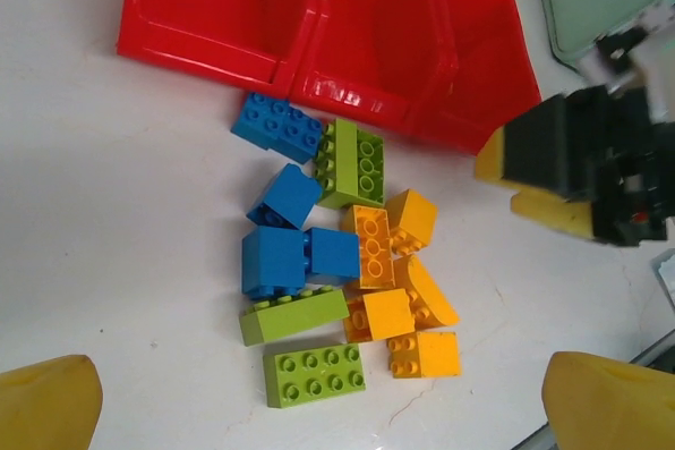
- From the camera's view, which side of the small yellow block @ [419, 354] should you push, right or left, to slide it away from the blue brick @ [291, 195]?
A: left
B: right
- A: left
- To set a cup at the far right of the pair in the image, next to which object should it go, the small yellow block @ [419, 354] or the blue brick @ [291, 195]?
A: the small yellow block
B: the blue brick
- A: the small yellow block
- In a top-to-bottom list of what's in the photo, would the small yellow block @ [419, 354] be placed after the blue brick @ [291, 195]?
A: yes
B: no
- A: yes
